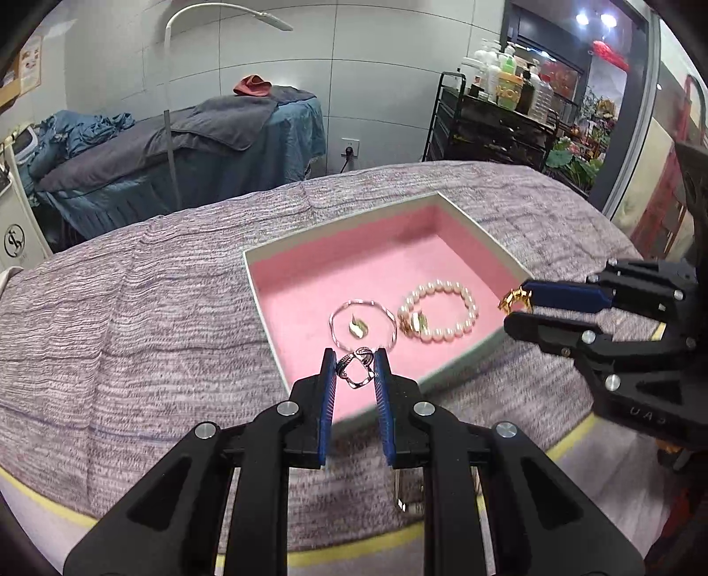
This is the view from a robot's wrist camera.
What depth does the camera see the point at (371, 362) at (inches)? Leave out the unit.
5

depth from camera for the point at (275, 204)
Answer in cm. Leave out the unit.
34

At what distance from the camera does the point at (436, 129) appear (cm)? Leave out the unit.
94

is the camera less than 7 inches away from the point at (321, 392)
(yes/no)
Yes

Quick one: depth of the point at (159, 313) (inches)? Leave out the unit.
8

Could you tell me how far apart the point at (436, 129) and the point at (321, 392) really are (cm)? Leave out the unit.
114

